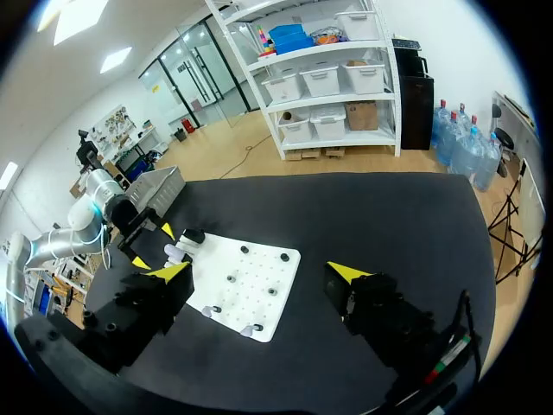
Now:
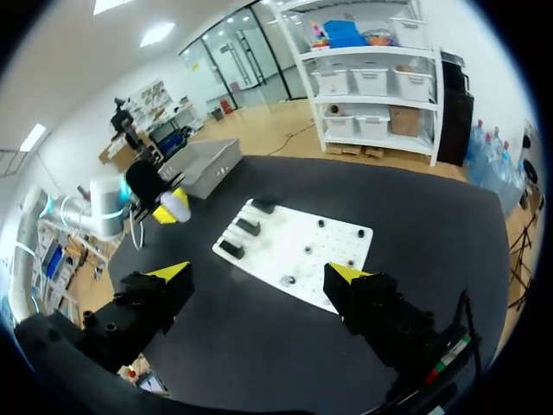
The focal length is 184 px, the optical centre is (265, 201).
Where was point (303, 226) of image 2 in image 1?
[229, 253]
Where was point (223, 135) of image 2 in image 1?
[186, 156]
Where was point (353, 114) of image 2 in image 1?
[308, 117]
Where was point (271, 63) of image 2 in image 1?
[228, 77]
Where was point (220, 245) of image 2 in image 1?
hidden
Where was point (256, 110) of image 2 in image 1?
[217, 126]
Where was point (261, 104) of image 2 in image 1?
[221, 119]
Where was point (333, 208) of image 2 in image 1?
[260, 231]
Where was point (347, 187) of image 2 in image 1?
[276, 204]
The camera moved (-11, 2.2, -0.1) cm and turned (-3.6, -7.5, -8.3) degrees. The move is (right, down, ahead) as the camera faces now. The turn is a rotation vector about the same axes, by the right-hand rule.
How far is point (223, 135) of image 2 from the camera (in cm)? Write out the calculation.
Match in image 1: (186, 156)
Lens distortion: too large to triangulate
Depth by eye ≈ 316.2 cm
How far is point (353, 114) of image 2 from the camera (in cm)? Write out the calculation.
Match in image 1: (308, 117)
Lens distortion: too large to triangulate
Depth by eye ≈ 133.2 cm
